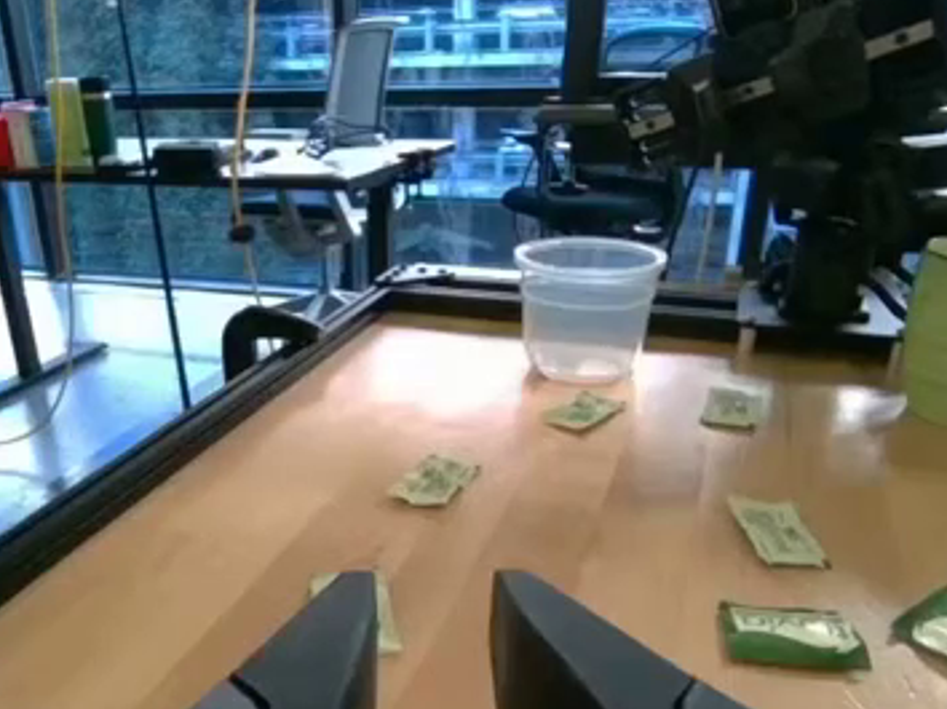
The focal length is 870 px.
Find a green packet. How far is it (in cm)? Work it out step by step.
Pixel: (774, 638)
Opposite edges: (726, 632), (862, 642)
Span in the image = sqrt((862 - 726)^2 + (642 - 632)^2) = 136 px
Actual span ≈ 5.3 cm
Depth = focal length * actual span / span in the image = 870 * 5.3 / 136 = 33.9 cm
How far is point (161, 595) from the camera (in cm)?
40.4
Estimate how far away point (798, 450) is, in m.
0.520
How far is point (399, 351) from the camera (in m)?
0.701
